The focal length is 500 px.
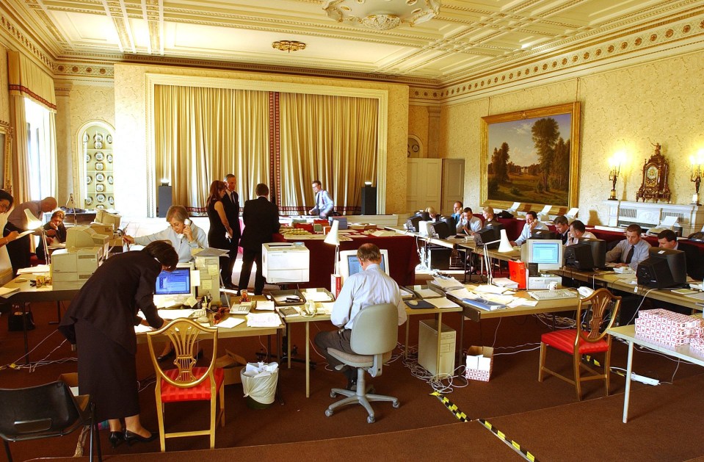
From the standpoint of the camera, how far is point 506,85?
484 inches

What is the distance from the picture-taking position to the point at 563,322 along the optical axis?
6754mm

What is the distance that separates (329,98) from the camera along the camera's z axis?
13508mm

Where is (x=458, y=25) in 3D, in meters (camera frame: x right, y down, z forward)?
(2.00, -3.86, 9.45)

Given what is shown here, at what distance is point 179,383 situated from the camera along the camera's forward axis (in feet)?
11.3

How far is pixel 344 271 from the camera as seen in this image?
4.88 meters

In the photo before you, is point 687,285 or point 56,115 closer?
point 687,285

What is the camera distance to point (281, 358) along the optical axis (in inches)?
195

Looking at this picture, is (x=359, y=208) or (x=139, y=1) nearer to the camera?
(x=139, y=1)

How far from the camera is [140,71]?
38.8 ft

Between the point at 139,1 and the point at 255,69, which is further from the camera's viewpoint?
the point at 255,69

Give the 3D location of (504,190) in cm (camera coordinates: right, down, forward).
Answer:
(379, -100, 1252)

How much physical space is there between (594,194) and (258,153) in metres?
8.00

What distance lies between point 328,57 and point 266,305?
9.08 m

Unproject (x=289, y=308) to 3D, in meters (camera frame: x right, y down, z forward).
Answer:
(-0.56, 0.70, 4.52)

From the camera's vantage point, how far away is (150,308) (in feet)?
11.1

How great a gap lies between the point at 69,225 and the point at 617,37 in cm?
1077

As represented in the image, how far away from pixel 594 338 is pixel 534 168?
7714mm

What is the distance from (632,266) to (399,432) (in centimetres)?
433

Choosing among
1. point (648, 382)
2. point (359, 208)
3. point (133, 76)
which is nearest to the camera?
point (648, 382)

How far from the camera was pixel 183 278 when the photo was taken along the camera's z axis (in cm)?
448

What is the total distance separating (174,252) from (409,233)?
6.46m

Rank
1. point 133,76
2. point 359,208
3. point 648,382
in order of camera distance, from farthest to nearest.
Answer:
point 359,208 → point 133,76 → point 648,382
